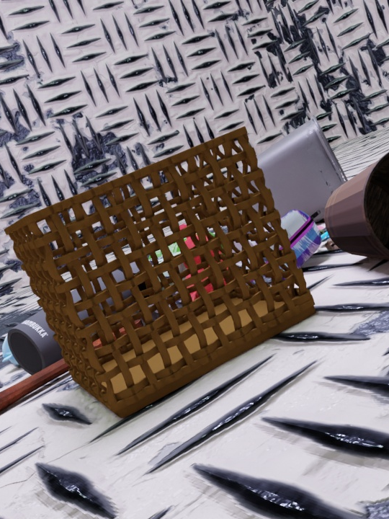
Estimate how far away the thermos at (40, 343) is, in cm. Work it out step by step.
Edges: (3, 350), (124, 277)
True size across the line of sight ≈ 22.2 cm
Apparent size = sqrt((124 - 3)^2 + (350 - 277)^2) = 141 px
Focal length ≈ 660 px
Depth = focal length * true size / apparent size = 660 * 22.2 / 141 = 103.9 cm
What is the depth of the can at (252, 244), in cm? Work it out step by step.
Edges: (233, 245), (272, 245)
True size across the line of sight ≈ 6.9 cm
Apparent size = 272 - 233 = 39 px
Depth = focal length * true size / apparent size = 660 * 6.9 / 39 = 116.8 cm
